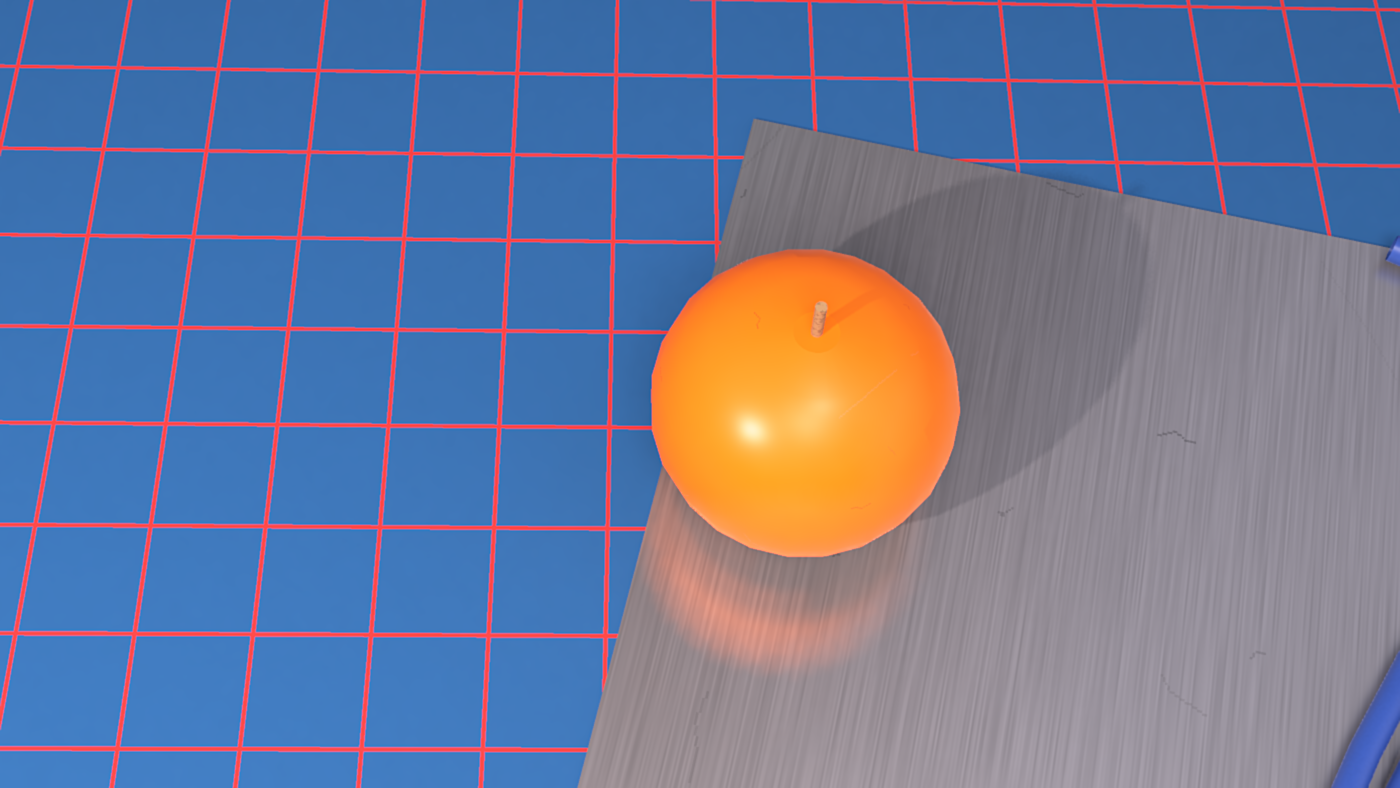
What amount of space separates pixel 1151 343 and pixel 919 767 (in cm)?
12.4

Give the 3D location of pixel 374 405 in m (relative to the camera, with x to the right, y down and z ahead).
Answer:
(-0.077, 0.003, 0.423)

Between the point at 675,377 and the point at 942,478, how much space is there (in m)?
0.08

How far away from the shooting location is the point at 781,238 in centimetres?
44.7

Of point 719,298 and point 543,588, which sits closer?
point 719,298

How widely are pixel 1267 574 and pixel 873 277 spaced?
11.9 centimetres

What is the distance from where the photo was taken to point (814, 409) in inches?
14.10

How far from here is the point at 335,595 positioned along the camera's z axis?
0.40 meters

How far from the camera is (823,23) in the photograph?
48.1 centimetres

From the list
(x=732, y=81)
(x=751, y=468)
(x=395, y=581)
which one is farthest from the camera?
(x=732, y=81)

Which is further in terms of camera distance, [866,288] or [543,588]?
[543,588]

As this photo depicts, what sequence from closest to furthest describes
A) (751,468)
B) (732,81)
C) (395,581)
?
(751,468) < (395,581) < (732,81)

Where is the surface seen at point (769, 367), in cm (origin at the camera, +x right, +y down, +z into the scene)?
(1.4, -0.5, 36.1)

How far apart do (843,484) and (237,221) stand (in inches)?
7.01

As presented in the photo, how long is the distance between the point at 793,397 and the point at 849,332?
0.061 ft

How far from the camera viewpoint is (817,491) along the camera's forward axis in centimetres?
36.2

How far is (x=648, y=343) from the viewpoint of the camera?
17.04 inches

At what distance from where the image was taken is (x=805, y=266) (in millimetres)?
375

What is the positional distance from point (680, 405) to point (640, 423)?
0.174 ft

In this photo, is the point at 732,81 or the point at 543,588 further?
the point at 732,81

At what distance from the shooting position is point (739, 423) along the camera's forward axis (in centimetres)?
36.1

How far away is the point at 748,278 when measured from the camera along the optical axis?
37.5 centimetres

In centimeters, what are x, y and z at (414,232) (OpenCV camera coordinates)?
(-7.1, -4.0, 44.5)
